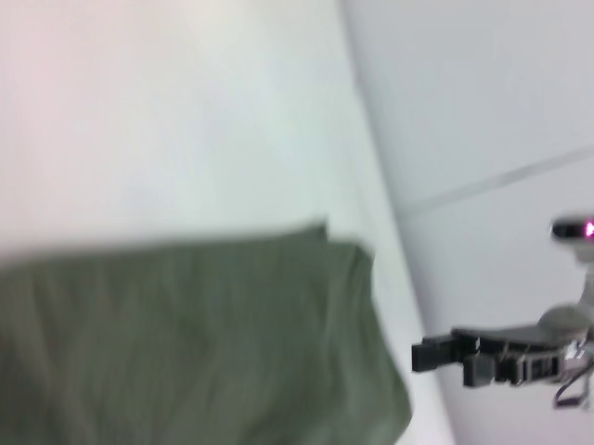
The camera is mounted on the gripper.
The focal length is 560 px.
deeper of the shirt at (185,344) and the surface at (564,430) = the surface at (564,430)
the surface at (385,302) camera range = 75.3 cm
the pale wall at (483,93) vs the surface at (238,317) farther = the pale wall at (483,93)
depth at the surface at (570,164) = 75.2 cm
depth of the surface at (351,50) = 90.0 cm
point-to-point distance the shirt at (185,344)–the pale wall at (483,93) = 62.9 cm
point-to-point distance the surface at (143,29)–the surface at (238,317) = 21.8 cm
